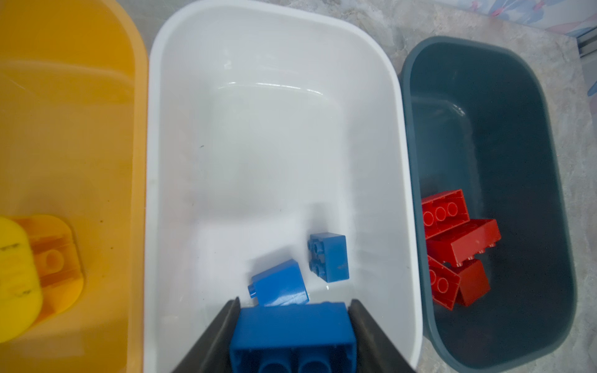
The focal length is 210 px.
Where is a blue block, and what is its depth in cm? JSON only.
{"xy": [328, 262], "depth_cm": 16.1}
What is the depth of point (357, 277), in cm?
19.5
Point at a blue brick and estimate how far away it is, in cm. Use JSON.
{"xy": [276, 286], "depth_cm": 16.4}
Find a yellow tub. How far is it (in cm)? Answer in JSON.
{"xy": [73, 55], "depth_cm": 14.6}
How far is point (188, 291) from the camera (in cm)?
15.1
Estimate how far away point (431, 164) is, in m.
0.23
